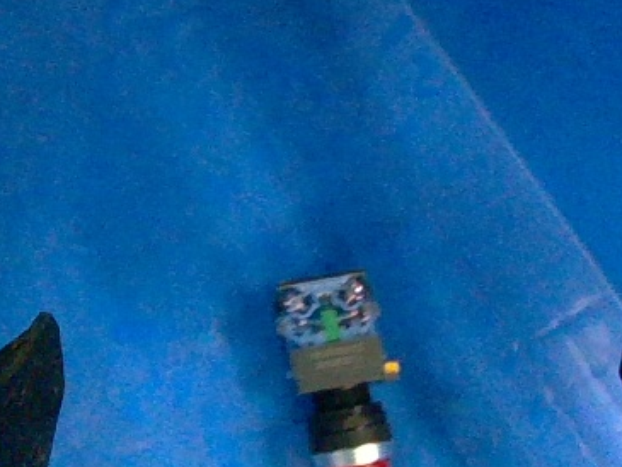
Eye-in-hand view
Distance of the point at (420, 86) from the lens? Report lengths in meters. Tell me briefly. Its depth is about 0.300 m.
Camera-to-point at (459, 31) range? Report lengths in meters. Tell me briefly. Roughly 0.285 m.
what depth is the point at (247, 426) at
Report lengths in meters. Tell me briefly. Around 0.260 m.
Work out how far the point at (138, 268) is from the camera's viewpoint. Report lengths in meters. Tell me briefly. The depth is 0.276 m.
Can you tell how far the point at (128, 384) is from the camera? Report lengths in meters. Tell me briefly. That's 0.264 m.
